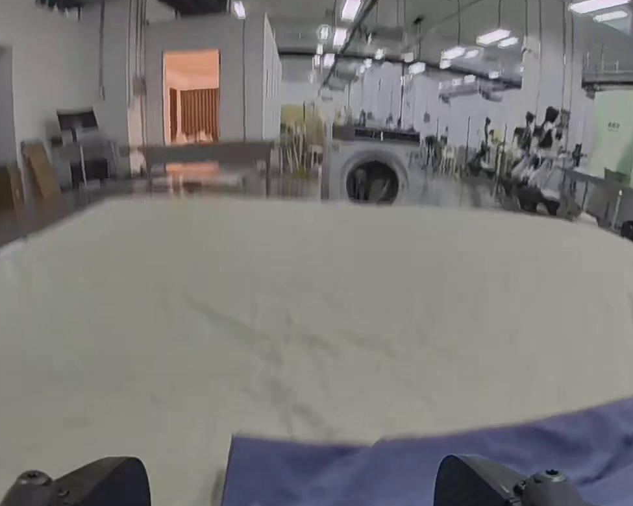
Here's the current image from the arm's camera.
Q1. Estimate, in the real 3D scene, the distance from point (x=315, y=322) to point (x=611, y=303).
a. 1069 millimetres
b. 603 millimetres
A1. b.

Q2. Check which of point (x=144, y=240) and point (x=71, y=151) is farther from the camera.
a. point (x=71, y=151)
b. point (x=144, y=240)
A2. a.

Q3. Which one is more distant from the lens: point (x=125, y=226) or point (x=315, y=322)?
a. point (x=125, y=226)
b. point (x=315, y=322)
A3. a.

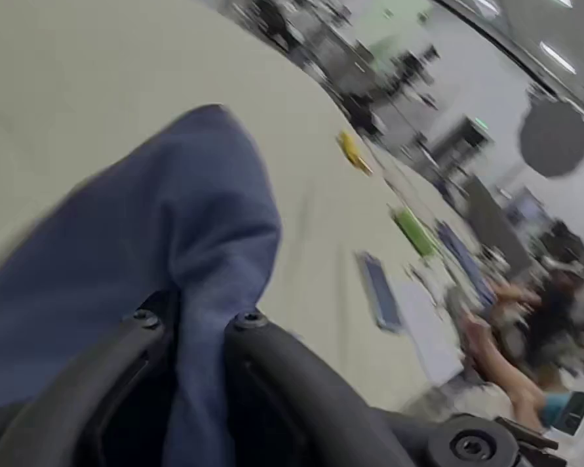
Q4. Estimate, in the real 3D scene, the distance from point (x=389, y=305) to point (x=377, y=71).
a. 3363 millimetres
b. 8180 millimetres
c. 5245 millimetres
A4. c.

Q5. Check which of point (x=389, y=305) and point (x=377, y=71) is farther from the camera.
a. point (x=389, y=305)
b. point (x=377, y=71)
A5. b.

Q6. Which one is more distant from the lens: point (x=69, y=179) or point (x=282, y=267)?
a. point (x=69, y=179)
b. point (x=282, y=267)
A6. b.

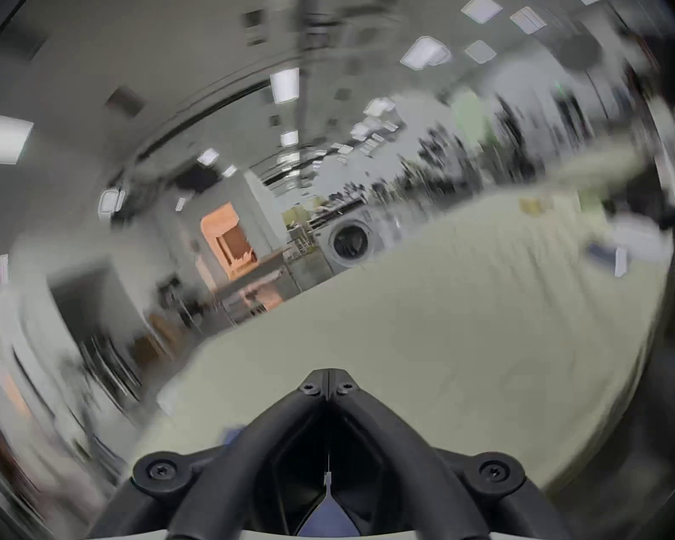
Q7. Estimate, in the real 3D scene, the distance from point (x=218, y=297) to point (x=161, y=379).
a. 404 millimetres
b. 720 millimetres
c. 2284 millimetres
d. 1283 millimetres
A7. c.

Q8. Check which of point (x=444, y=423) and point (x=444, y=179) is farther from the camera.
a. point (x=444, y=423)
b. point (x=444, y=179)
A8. b.

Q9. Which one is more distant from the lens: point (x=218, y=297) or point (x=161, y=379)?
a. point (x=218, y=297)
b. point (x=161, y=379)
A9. b.

